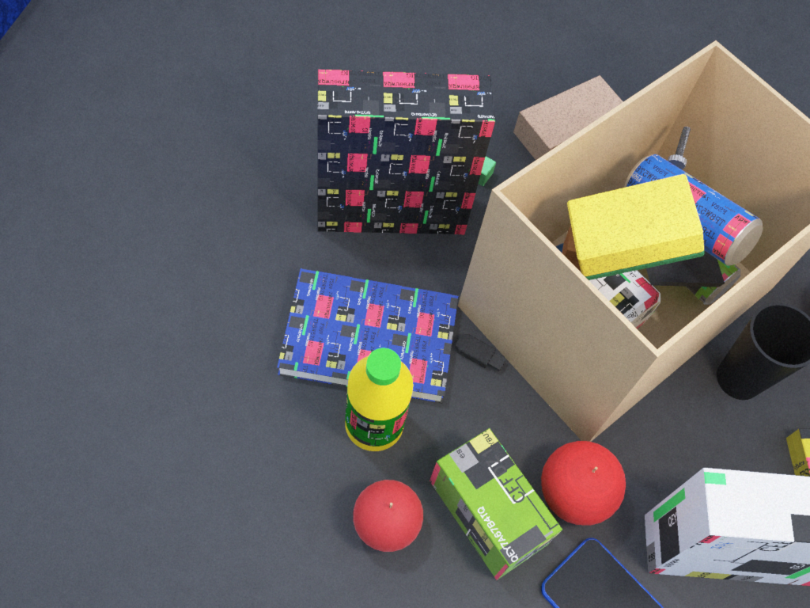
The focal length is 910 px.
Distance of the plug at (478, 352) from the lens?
It's roughly 94.9 centimetres from the lens.
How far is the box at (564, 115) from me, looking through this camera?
Roughly 107.0 centimetres from the viewpoint.
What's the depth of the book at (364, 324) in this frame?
It's 94.4 centimetres away.
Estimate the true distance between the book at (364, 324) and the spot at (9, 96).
~51.0 centimetres
